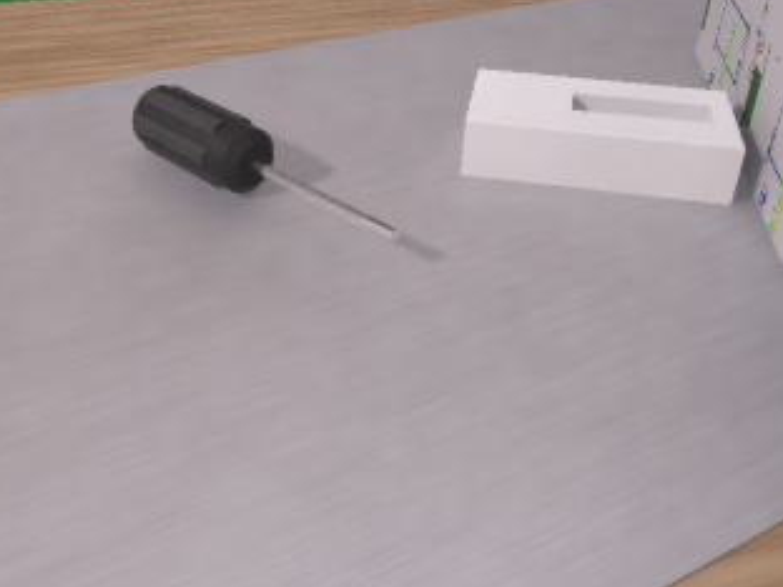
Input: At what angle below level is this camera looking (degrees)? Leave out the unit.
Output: 34
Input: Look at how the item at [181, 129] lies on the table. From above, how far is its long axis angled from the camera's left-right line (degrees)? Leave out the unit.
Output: 43
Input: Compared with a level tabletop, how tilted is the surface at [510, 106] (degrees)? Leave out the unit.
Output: 0
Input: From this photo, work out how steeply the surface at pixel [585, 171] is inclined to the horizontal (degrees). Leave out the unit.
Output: 90
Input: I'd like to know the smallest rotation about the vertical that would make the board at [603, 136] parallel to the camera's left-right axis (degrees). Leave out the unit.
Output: 10
